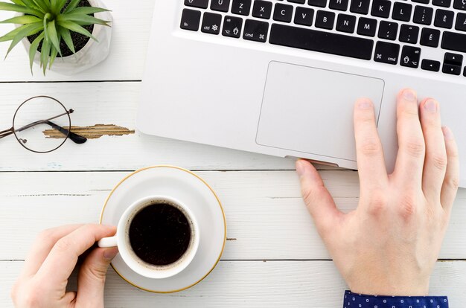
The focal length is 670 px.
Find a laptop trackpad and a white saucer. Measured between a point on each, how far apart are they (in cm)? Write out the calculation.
Laptop trackpad: at (313, 109), depth ≈ 59.8 cm
White saucer: at (189, 197), depth ≈ 62.0 cm
Difference across the image ≈ 13.7 cm
Depth difference = 62.0 - 59.8 = 2.2 cm
Straight-line distance = sqrt(difference across the image^2 + depth difference^2) = sqrt(13.7^2 + 2.2^2) = 13.9 cm
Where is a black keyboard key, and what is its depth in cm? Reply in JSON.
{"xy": [321, 42], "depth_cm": 58.7}
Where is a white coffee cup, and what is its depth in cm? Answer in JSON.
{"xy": [132, 256], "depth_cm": 59.1}
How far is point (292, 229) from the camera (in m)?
0.638
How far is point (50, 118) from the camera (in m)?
0.636
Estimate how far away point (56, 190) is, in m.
0.642
